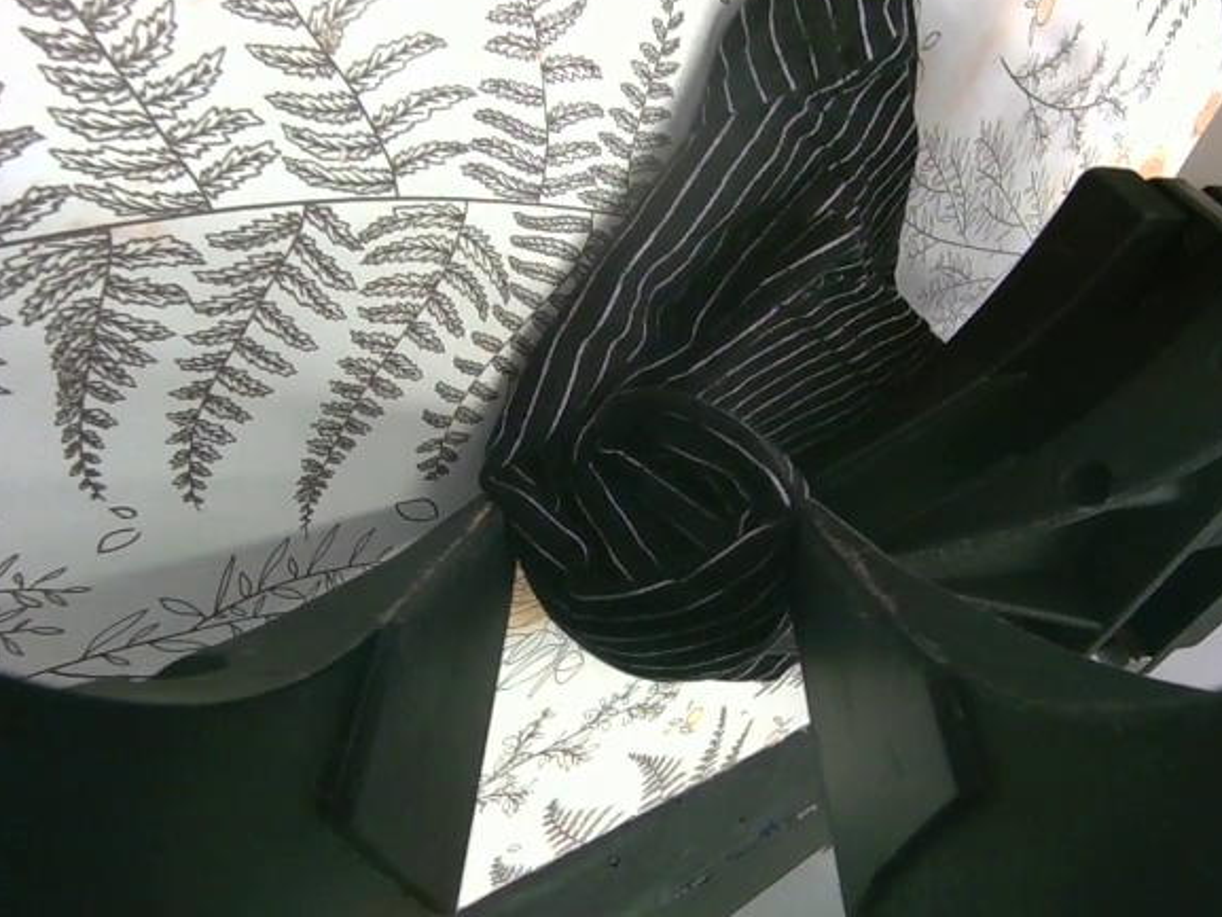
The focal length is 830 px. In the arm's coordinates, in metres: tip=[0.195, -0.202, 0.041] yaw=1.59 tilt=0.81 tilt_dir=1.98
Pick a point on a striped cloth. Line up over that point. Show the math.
Striped cloth: pixel (735, 346)
Spot straight below the gripper: (647, 516)
Offset right in the image ~ 0.032 m
Offset up in the image ~ 0.018 m
Image right, in the arm's axes = (cos(yaw), sin(yaw)) = (cos(1.59), sin(1.59)) = (-0.019, 1.000)
Image up, in the arm's axes = (-sin(yaw), cos(yaw)) = (-1.000, -0.019)
Move = offset right * image right + offset up * image up = 0.032 * (-0.019, 1.000) + 0.018 * (-1.000, -0.019) = (-0.019, 0.032) m
Target = tip + move = (0.195, -0.202) + (-0.019, 0.032) = (0.176, -0.170) m
Distance to move = sqrt((-0.019)**2 + 0.032**2) = 0.037 m
Lined up before the move (within 0.02 m)? 0.037 >= 0.02, so no
